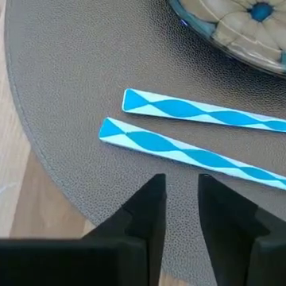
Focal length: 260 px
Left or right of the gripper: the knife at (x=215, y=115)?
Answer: right
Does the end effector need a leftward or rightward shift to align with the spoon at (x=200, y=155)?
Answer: right
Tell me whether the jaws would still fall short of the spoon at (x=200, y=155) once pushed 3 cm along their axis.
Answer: yes
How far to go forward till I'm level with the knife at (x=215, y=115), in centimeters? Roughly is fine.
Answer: 7 cm
